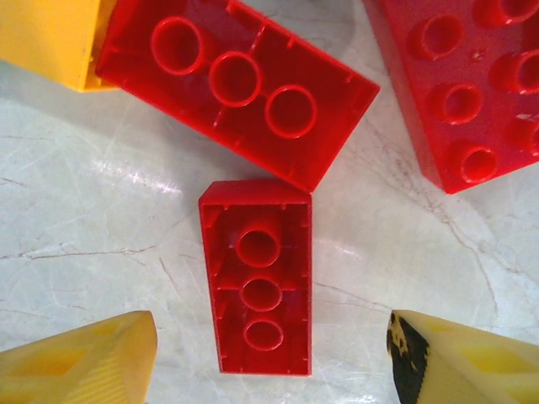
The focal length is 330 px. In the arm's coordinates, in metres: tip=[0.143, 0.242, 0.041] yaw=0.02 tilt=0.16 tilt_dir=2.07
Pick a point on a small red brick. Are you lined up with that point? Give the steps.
Small red brick: pixel (256, 278)
Spot straight below the gripper: (273, 302)
Gap right in the picture ≈ -0.005 m
Gap up in the picture ≈ 0.009 m
Picture right, in the arm's axes = (cos(yaw), sin(yaw)) = (cos(0.02), sin(0.02)) = (1.000, 0.020)
Picture up, in the arm's axes = (-sin(yaw), cos(yaw)) = (-0.020, 1.000)
Move = gap right × picture right + gap up × picture up = -0.005 × (1.000, 0.020) + 0.009 × (-0.020, 1.000) = (-0.005, 0.009) m
Goal = tip + move = (0.143, 0.242) + (-0.005, 0.009) = (0.138, 0.251) m
Distance to move = √((-0.005)² + 0.009²) = 0.010 m
Lined up (within 0.02 m)? 0.010 < 0.02, so yes
